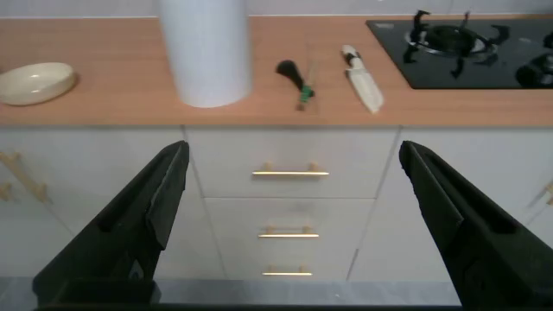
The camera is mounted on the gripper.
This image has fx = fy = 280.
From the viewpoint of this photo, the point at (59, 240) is 833 millimeters away.
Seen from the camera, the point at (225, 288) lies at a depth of 998 millimeters.
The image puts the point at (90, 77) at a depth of 587 millimeters.
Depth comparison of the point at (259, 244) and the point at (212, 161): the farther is the point at (259, 244).
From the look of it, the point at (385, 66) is 613 millimeters from the camera.
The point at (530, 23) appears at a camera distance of 797 millimeters.
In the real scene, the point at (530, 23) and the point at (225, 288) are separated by 1238 millimeters, point to point.
